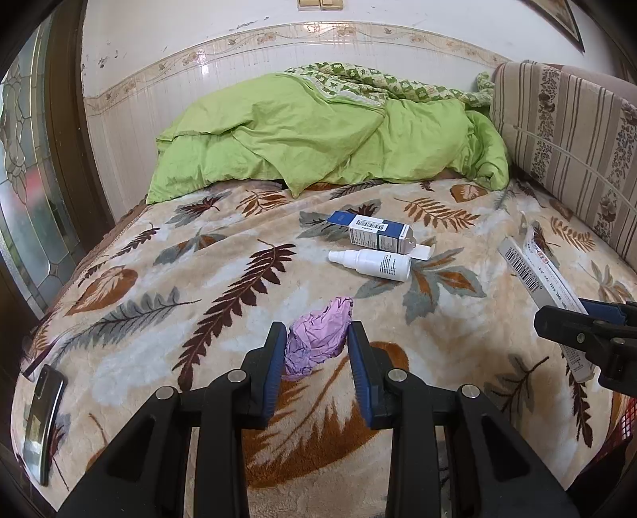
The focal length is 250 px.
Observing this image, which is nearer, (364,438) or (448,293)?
(364,438)

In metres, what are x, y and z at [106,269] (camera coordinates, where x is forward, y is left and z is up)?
(0.337, 0.400, -0.007)

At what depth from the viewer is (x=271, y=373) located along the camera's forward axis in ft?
0.28

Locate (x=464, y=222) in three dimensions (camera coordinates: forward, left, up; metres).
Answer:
(0.373, -0.259, 0.075)

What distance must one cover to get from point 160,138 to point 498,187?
1046 mm

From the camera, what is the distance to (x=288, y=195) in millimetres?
517

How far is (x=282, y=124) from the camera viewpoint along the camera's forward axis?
0.50 m

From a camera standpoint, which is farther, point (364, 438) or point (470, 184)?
point (470, 184)

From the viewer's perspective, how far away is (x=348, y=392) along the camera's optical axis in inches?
6.44

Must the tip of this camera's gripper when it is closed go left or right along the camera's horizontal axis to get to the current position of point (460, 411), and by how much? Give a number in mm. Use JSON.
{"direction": "right", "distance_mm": 45}

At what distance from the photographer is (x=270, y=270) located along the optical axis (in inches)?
11.76

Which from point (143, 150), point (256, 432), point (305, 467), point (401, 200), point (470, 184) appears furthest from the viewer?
point (143, 150)

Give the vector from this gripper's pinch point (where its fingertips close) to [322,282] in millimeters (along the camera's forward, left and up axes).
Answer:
(148, -6, 16)

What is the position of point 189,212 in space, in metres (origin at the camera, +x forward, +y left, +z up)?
(0.502, 0.296, 0.121)

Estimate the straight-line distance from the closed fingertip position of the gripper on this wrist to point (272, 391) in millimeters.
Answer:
55

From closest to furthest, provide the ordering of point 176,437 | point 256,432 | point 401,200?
point 176,437, point 256,432, point 401,200

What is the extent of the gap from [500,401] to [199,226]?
20.62 inches

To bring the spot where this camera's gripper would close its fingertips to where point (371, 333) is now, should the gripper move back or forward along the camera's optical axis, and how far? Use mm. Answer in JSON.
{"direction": "forward", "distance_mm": 81}

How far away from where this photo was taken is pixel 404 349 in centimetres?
19.2

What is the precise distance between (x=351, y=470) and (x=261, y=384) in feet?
0.33

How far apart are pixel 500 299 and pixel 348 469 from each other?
0.23m

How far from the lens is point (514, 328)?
0.594 ft

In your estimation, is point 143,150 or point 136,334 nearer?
point 136,334

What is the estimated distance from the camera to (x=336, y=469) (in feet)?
0.37

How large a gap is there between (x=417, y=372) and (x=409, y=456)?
142mm

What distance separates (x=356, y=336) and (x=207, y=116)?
0.68 m

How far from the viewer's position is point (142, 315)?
24.1 cm
